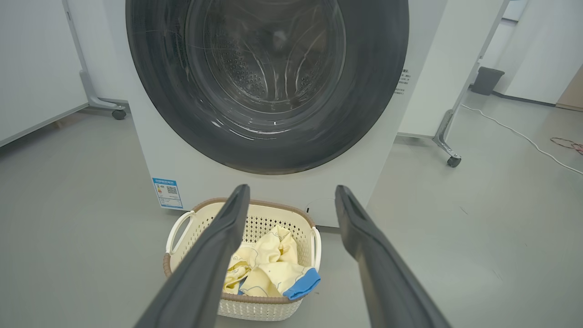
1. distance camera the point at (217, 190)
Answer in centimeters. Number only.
59.8
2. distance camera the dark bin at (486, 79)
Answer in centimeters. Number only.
273.1
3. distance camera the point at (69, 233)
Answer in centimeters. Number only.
57.9
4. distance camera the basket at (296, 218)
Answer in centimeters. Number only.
54.9
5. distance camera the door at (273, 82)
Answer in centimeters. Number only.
48.4
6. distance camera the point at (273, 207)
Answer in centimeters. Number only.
55.6
